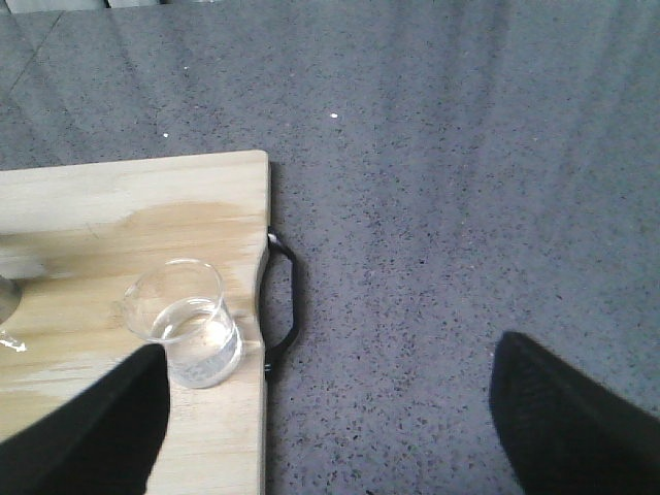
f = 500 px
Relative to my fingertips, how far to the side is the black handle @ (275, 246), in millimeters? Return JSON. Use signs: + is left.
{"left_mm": 38}

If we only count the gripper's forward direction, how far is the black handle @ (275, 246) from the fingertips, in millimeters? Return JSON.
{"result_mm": 227}

